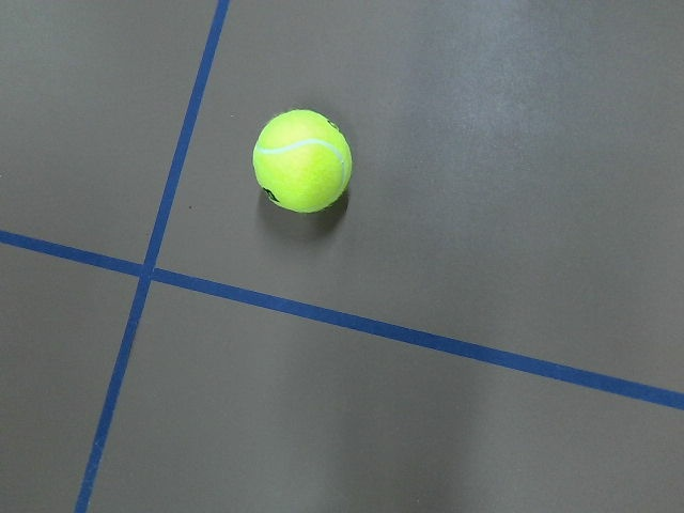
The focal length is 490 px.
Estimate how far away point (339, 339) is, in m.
0.36
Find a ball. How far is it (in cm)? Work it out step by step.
Location: (302, 154)
Endpoints: (272, 119), (332, 202)
Span in the image = √((332 − 272)² + (202 − 119)²) = 102 px
Real span ≈ 6.7 cm
Depth = focal length × real span / span in the image = 490 × 6.7 / 102 = 32.2 cm
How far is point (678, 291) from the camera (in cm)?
32.3
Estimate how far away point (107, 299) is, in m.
0.39
